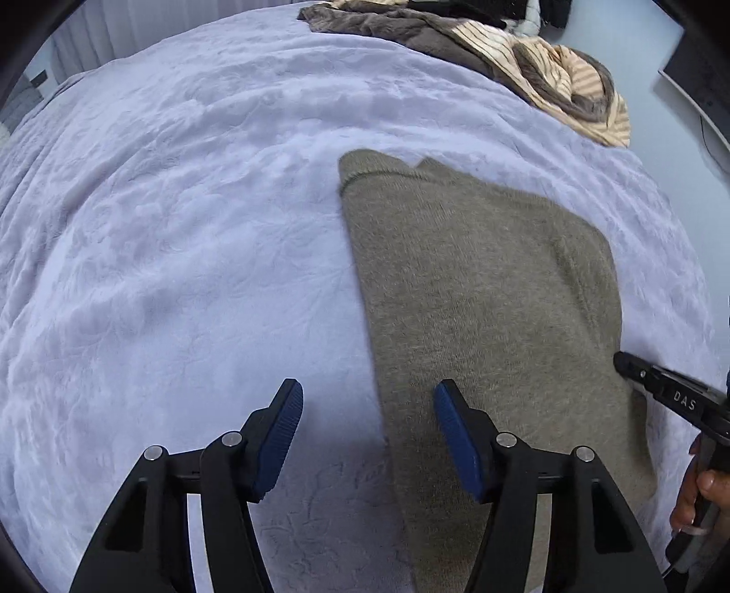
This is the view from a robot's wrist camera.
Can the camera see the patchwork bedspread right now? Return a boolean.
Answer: false
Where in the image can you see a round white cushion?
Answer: not in this picture
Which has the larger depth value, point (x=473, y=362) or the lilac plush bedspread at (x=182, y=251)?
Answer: the lilac plush bedspread at (x=182, y=251)
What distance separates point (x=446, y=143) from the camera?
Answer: 220 millimeters
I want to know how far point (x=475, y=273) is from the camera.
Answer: 149 millimeters
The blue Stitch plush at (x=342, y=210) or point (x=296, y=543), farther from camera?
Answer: no blue Stitch plush visible
